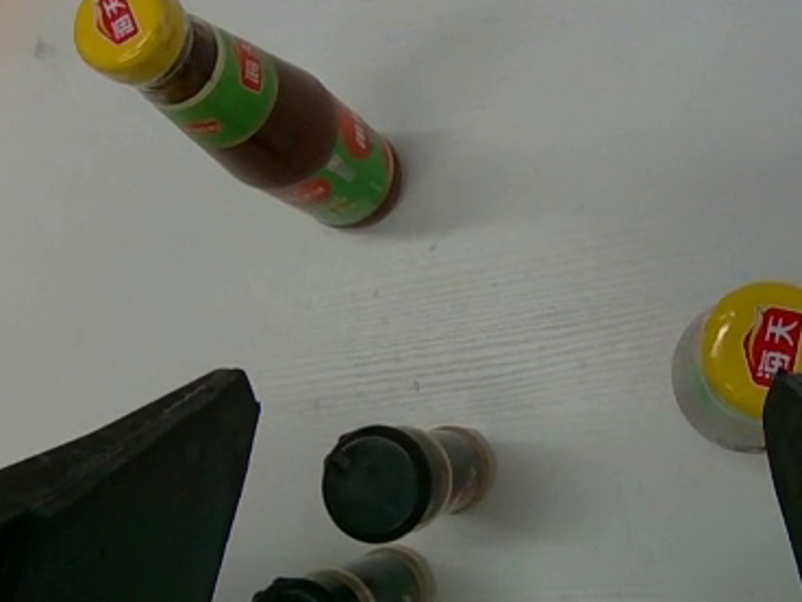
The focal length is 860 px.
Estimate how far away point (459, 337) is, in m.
0.409
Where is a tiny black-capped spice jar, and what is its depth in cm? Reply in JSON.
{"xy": [392, 479], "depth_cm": 29.8}
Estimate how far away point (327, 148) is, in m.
0.348
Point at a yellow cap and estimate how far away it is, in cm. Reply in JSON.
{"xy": [131, 22], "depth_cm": 25.5}
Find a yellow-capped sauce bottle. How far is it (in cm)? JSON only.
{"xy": [266, 120], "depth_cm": 31.0}
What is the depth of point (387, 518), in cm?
29.7
